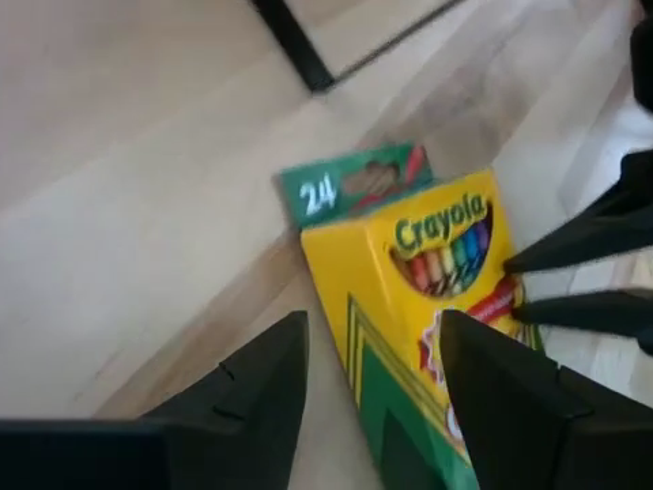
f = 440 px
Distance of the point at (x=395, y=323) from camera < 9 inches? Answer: yes
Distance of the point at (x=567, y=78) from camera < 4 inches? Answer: no
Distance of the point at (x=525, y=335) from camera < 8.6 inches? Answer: yes
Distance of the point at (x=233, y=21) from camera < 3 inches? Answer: no
